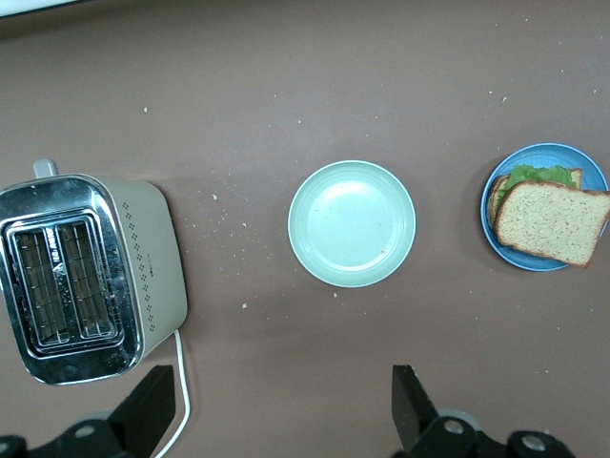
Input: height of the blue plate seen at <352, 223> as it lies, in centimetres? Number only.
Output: 1.9
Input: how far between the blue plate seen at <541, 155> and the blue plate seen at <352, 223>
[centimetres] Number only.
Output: 31.8
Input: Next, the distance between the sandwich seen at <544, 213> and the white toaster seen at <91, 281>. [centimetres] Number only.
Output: 62.7
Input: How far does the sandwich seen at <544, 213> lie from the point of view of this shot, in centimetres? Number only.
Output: 53.4
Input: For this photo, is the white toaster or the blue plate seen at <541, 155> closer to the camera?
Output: white toaster
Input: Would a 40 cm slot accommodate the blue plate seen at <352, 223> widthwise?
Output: Yes
